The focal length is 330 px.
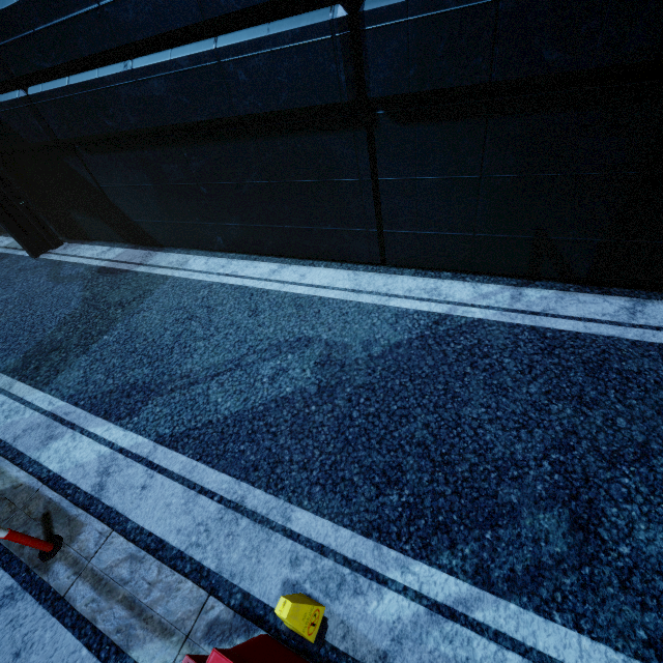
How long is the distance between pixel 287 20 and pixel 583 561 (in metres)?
5.46

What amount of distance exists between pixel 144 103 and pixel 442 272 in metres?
4.96

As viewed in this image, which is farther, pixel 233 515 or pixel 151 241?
pixel 151 241

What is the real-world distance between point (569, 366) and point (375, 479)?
2.36 m

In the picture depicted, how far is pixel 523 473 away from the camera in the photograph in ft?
9.38

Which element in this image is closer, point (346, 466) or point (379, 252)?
point (346, 466)

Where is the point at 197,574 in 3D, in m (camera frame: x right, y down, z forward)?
(-1.14, 2.07, 2.83)

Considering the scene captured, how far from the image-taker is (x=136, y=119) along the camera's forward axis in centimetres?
500

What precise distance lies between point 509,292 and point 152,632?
16.6 feet

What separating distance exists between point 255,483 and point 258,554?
61 cm

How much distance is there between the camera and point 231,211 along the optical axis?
5844mm

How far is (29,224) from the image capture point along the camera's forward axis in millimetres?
8234

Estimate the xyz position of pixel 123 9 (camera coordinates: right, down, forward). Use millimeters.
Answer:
(-2466, -3819, 3936)

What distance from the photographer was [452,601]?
238 centimetres

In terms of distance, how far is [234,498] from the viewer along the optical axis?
3.19 m

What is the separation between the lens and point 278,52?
11.8ft

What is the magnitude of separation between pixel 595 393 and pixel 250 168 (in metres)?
5.22

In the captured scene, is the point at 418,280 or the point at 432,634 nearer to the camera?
the point at 432,634

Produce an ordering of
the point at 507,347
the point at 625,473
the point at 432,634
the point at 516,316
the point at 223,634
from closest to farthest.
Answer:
the point at 432,634 → the point at 223,634 → the point at 625,473 → the point at 507,347 → the point at 516,316

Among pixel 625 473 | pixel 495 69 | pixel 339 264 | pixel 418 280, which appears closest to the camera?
pixel 625 473

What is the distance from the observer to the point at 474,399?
3434mm

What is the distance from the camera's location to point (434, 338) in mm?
4109

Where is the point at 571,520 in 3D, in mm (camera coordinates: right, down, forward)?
(1858, 1465, 2568)
